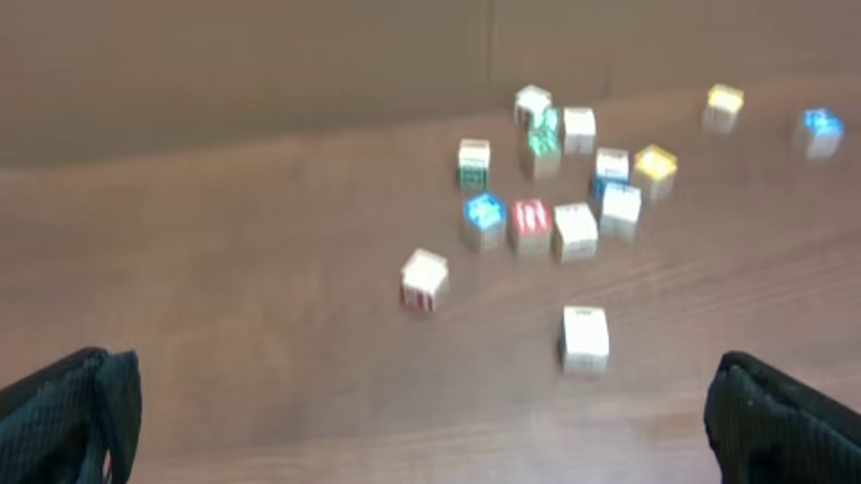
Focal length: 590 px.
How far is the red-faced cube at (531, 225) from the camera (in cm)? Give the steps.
Real span ≈ 5.1 cm
Edge pixels: (531, 198), (531, 254)
Span in pixels = 254 − 198 = 56 px
Depth = focal length × real span / span in pixels = 590 × 5.1 / 56 = 53.7 cm
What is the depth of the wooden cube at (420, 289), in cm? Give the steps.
Real span ≈ 5.0 cm
Edge pixels: (412, 309), (435, 254)
Span in pixels = √((435 − 412)² + (309 − 254)²) = 60 px
Depth = focal length × real span / span in pixels = 590 × 5.0 / 60 = 49.2 cm
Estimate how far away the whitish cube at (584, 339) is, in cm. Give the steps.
Real span ≈ 4.6 cm
Edge pixels: (584, 308), (584, 371)
Span in pixels = 371 − 308 = 63 px
Depth = focal length × real span / span in pixels = 590 × 4.6 / 63 = 43.1 cm
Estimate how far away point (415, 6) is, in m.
0.602
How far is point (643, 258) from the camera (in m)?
0.520
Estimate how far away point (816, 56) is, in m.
0.705
